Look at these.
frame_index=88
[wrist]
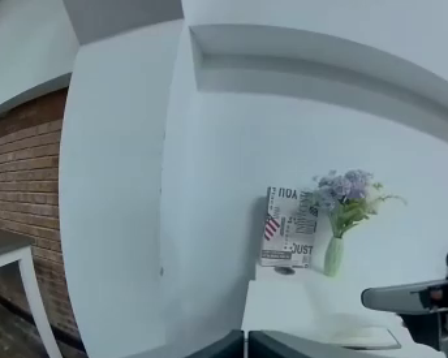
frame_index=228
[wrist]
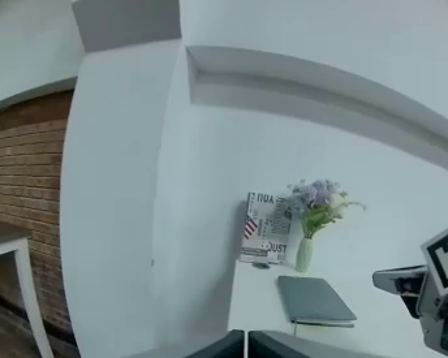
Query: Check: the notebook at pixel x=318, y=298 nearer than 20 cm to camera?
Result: nope
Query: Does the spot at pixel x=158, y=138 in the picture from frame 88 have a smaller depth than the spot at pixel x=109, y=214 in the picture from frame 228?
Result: yep
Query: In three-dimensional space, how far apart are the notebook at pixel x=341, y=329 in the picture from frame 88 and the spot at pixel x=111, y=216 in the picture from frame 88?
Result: 62.9 cm
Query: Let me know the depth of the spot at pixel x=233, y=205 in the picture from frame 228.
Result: 74.8 cm
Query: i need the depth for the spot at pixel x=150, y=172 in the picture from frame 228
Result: 59.5 cm
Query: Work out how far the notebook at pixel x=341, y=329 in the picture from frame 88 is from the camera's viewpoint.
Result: 23.4 cm
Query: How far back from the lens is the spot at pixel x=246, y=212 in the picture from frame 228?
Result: 68.2 cm
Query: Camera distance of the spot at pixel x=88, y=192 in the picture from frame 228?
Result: 62.0 cm
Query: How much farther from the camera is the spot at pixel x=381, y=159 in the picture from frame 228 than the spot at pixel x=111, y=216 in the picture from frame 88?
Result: 17.9 cm
